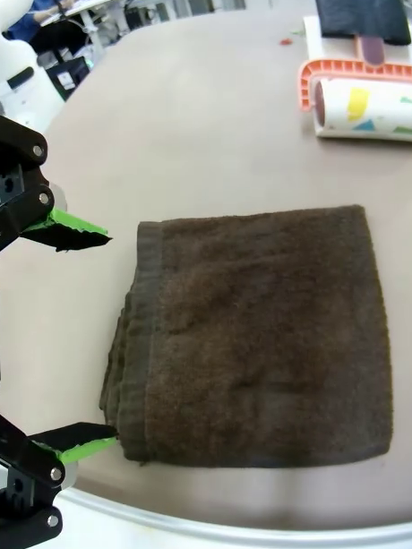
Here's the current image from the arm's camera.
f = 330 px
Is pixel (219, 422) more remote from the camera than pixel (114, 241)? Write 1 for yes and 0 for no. 0
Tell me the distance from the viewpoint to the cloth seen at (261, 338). 18.2 cm.
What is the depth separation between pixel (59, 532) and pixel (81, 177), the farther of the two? 23.2 cm.
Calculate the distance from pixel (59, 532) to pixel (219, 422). 10.6 cm.
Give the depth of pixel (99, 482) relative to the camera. 16.1 cm.
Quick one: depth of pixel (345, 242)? 20.2 cm.
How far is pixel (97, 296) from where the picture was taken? 22.7 cm.
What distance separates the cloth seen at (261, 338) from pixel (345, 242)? 8.5 cm.
